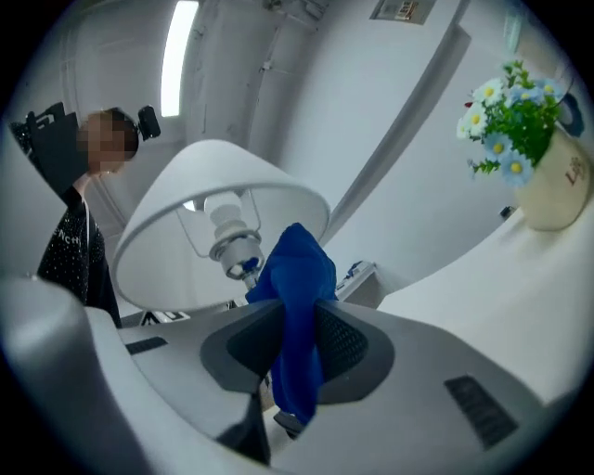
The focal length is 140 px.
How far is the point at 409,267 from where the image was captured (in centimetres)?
115.1

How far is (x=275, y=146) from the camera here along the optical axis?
2.130m

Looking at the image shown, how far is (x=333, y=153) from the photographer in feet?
4.443

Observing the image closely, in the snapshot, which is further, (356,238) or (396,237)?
(356,238)

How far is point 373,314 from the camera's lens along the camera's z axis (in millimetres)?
68

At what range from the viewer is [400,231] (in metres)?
1.158

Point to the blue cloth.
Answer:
(297, 277)

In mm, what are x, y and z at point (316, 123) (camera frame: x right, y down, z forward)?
(195, -1263, 1384)

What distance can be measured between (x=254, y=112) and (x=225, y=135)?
618 mm

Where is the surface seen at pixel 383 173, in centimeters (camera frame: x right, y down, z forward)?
(78.7, -55.5, 113.5)

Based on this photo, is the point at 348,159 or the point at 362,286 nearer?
the point at 348,159

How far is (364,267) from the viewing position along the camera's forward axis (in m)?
1.454

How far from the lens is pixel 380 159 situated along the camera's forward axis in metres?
1.112

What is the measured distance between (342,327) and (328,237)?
1.951 meters

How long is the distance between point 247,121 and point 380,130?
1.925 meters

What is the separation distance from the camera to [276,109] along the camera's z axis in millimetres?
1705

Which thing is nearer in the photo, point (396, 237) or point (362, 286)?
point (396, 237)

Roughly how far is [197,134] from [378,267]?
306.0 centimetres
